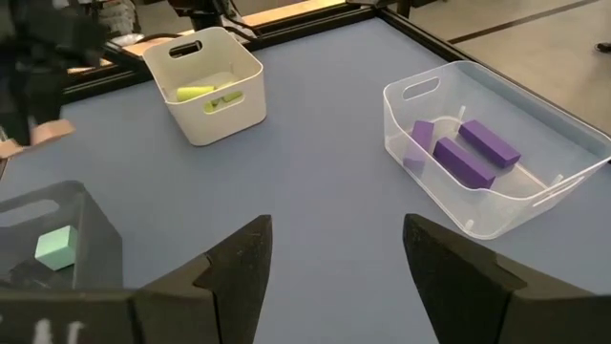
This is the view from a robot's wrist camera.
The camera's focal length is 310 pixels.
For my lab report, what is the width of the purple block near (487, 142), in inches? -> around 1.2 inches
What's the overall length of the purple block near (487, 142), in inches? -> around 3.0 inches
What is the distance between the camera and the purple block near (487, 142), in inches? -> around 14.7 inches
